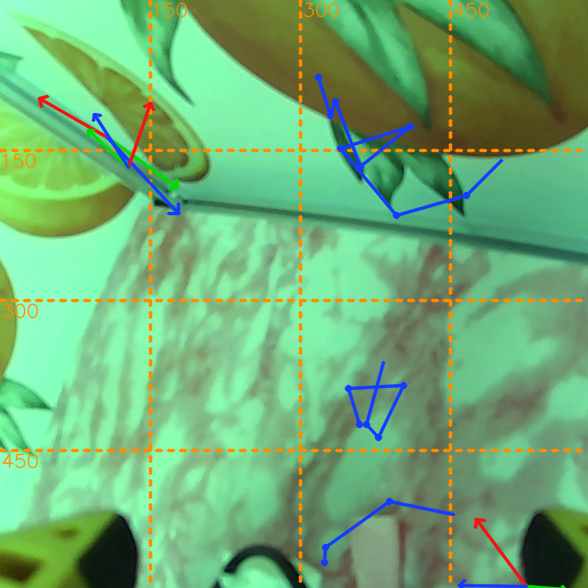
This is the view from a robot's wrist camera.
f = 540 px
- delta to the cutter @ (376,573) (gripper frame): 3.0 centimetres right; 23.1 centimetres down; 13.7 centimetres forward
